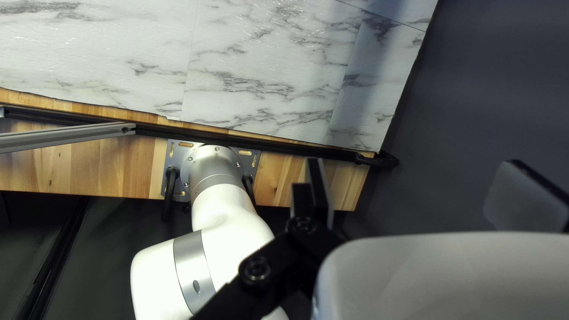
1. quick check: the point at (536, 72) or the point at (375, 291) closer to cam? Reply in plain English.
That's the point at (375, 291).
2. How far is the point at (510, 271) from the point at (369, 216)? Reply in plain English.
That's roughly 30 inches.
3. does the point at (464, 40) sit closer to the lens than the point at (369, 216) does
yep
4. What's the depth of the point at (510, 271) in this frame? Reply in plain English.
Close to 3 inches.
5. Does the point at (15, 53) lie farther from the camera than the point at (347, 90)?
nope
